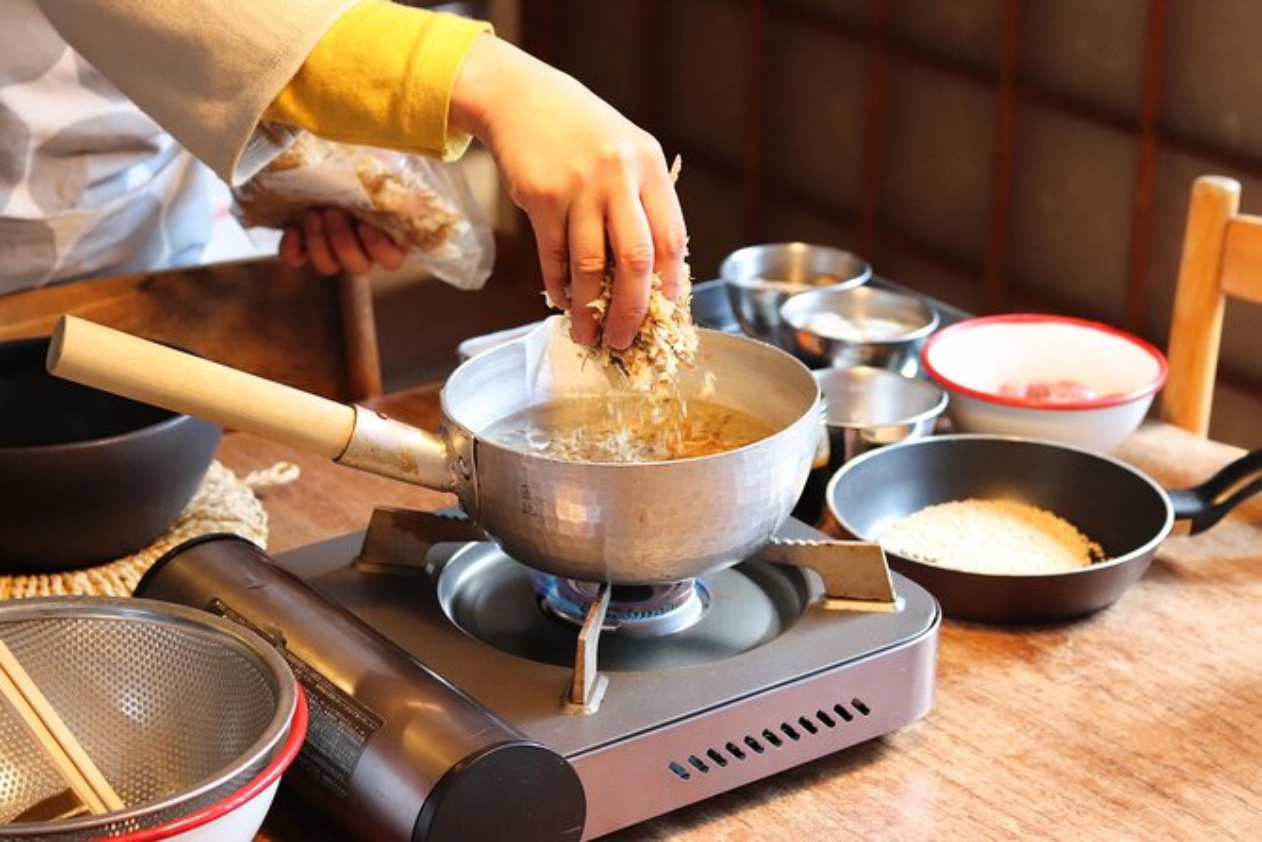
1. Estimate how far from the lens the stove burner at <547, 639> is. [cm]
126.3 centimetres
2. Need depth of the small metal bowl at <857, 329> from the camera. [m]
1.648 metres
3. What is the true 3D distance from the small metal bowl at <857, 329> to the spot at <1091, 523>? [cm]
26.9 centimetres
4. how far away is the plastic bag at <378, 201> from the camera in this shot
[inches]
62.5 inches
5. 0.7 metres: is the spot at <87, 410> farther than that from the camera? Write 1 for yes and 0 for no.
1
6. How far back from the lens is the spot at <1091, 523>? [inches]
56.4 inches
